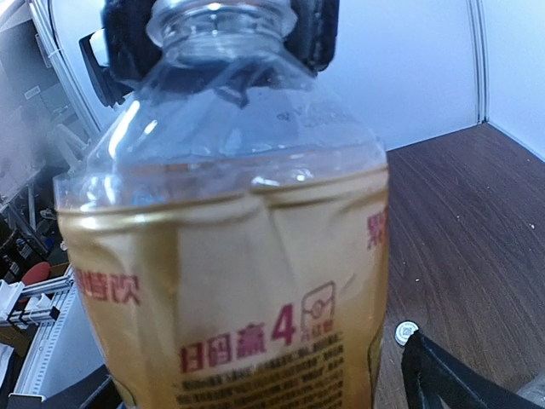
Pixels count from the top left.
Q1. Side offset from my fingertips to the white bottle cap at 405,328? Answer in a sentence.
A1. The side-to-side move that centers the gripper on the white bottle cap at 405,328 is 162 millimeters right.

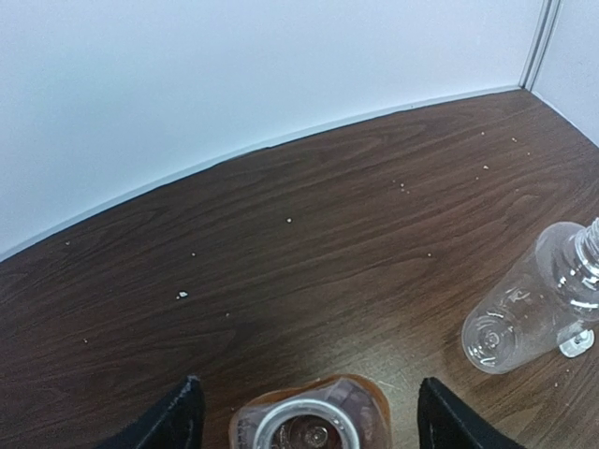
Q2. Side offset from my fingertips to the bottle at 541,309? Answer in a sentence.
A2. The side-to-side move that centers the gripper on the bottle at 541,309 is 136 millimeters right.

